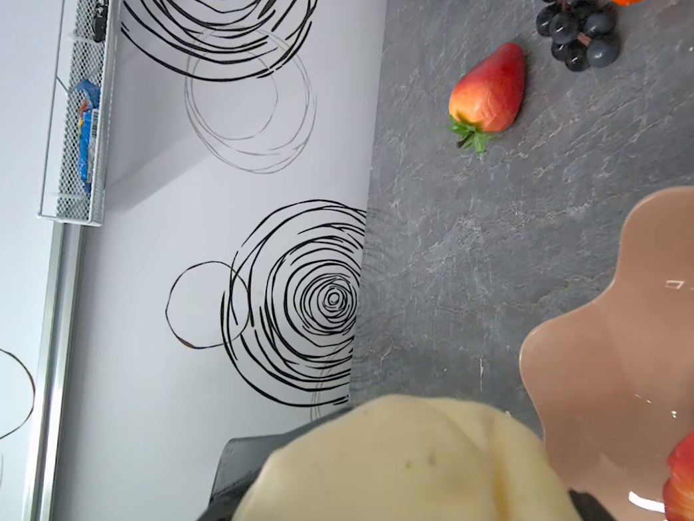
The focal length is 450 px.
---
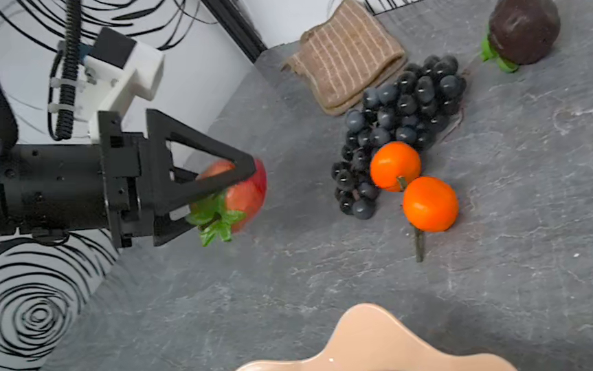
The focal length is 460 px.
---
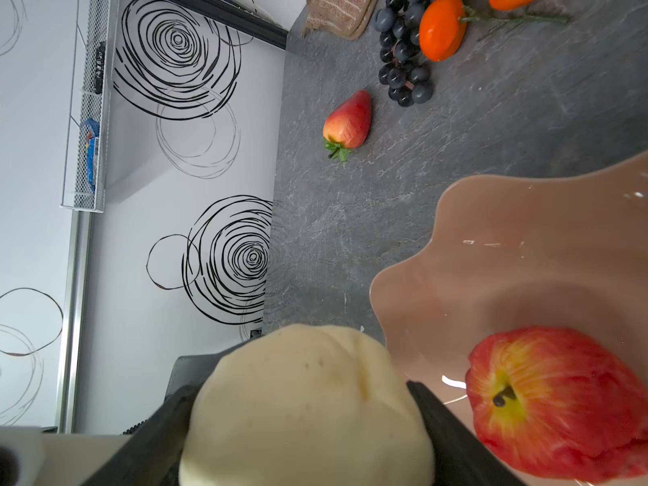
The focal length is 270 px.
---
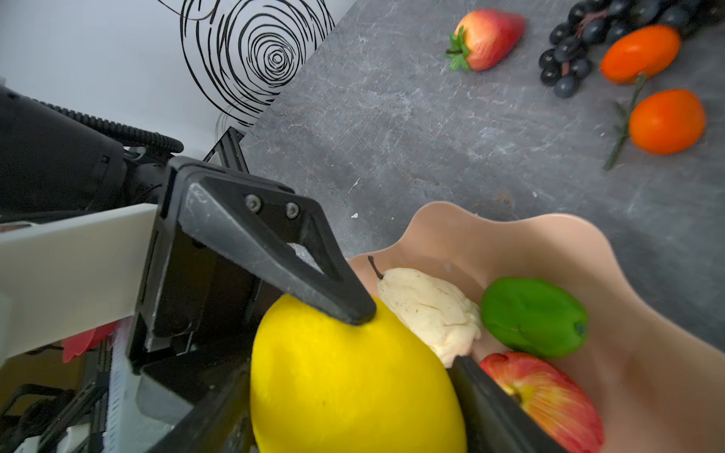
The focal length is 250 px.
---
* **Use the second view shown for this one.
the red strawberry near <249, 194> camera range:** 39.4 centimeters
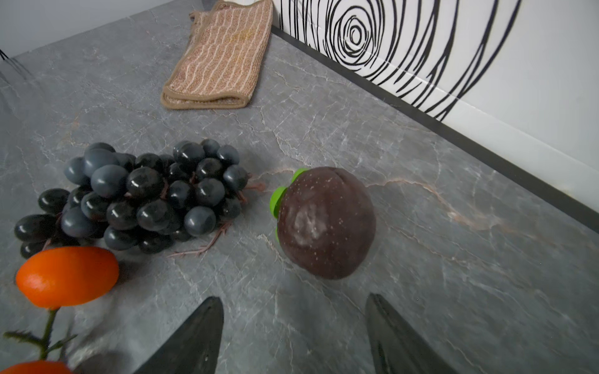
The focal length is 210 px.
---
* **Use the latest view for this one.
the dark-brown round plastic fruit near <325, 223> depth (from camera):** 10.4 centimeters
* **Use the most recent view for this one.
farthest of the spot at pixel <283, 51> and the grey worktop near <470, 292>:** The spot at pixel <283, 51>
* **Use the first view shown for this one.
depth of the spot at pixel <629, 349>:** 20.3 centimeters
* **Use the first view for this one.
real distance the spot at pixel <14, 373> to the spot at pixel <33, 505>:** 16.1 centimeters
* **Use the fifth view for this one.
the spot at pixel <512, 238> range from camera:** 14.6 centimeters
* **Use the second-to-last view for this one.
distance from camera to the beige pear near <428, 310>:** 18.7 centimeters
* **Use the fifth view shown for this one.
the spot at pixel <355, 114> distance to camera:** 22.1 centimeters
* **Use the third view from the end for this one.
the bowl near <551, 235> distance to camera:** 15.9 centimeters
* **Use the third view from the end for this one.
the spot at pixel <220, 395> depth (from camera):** 6.8 centimeters
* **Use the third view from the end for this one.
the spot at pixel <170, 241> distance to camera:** 61.1 centimeters
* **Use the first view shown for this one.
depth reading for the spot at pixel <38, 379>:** 63.4 centimeters
